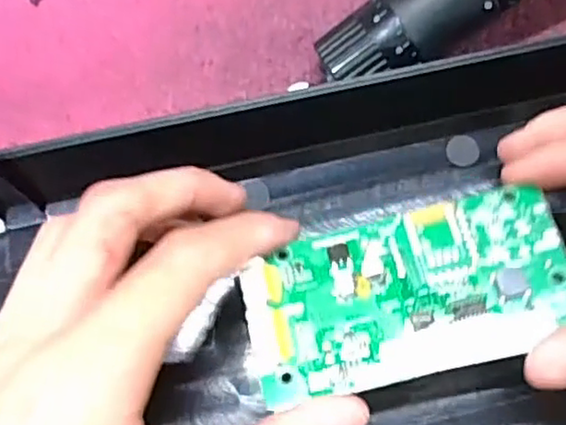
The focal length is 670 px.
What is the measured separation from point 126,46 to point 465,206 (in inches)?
6.00

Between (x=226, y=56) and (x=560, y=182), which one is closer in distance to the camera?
(x=560, y=182)

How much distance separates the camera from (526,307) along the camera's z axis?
190 mm

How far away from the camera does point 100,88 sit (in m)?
0.268

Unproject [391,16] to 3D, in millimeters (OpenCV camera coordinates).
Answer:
(38, -69, 231)

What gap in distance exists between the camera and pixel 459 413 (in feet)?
0.706

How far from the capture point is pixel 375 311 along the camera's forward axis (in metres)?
0.196

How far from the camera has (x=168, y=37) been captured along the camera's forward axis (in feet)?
0.894

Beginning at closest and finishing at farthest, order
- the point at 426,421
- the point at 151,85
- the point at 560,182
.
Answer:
the point at 560,182, the point at 426,421, the point at 151,85

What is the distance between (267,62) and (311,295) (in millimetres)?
110

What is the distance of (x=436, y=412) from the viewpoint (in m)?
0.216

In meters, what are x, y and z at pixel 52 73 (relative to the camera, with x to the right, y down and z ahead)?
(-0.092, -0.056, 0.270)

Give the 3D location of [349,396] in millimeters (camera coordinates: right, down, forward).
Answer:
(19, 51, 187)

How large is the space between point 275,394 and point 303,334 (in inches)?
0.72

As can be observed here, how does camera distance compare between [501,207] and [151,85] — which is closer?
[501,207]

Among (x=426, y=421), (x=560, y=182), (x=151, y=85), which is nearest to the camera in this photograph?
(x=560, y=182)

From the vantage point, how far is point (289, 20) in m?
0.275

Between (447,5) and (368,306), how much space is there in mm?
109

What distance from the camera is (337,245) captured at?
0.205 m

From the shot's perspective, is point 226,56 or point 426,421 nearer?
point 426,421

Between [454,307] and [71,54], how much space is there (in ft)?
0.594

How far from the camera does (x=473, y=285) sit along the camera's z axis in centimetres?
19.5
